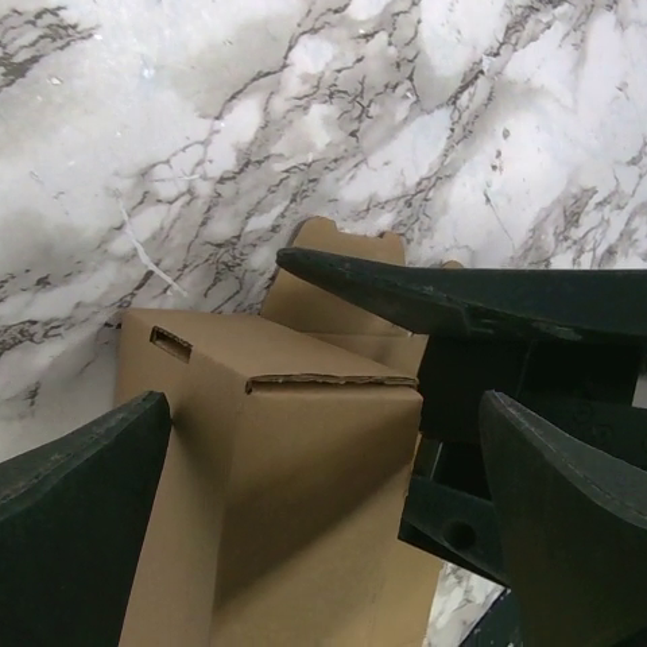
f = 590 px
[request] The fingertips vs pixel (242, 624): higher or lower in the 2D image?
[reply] higher
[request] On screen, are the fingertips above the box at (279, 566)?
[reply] yes
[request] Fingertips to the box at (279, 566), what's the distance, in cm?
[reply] 4.0 centimeters
